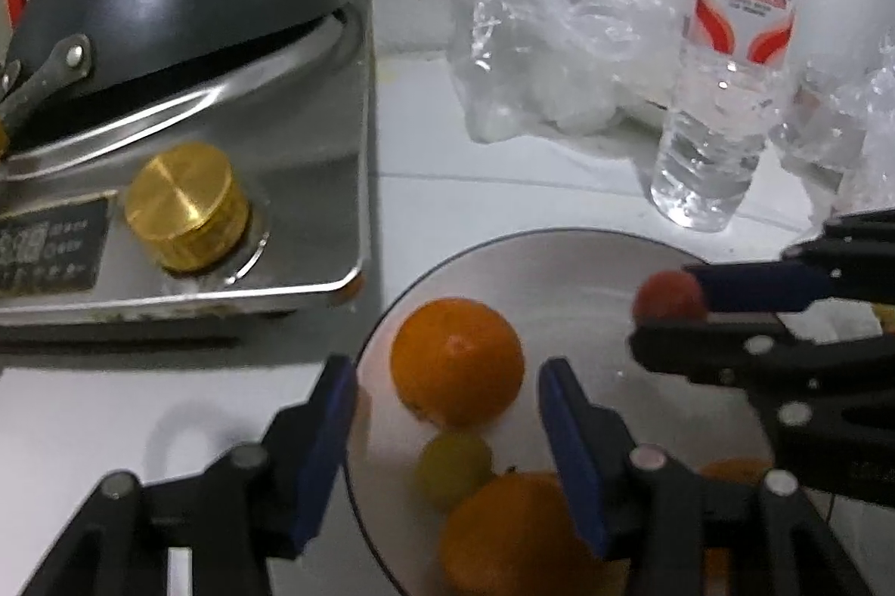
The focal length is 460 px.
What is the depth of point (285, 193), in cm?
15.5
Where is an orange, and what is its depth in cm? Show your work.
Pixel: (456, 364)
Edge pixels: (391, 375), (522, 349)
Apparent size = √((522 − 391)² + (375 − 349)²) = 134 px
Physical size ≈ 4.2 cm
Depth = focal length × physical size ÷ apparent size = 460 × 4.2 ÷ 134 = 14.4 cm
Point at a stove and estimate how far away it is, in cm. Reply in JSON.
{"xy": [75, 258], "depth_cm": 13.6}
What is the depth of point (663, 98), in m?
0.267
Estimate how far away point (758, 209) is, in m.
0.273
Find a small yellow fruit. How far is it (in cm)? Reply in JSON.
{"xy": [456, 463], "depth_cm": 12.7}
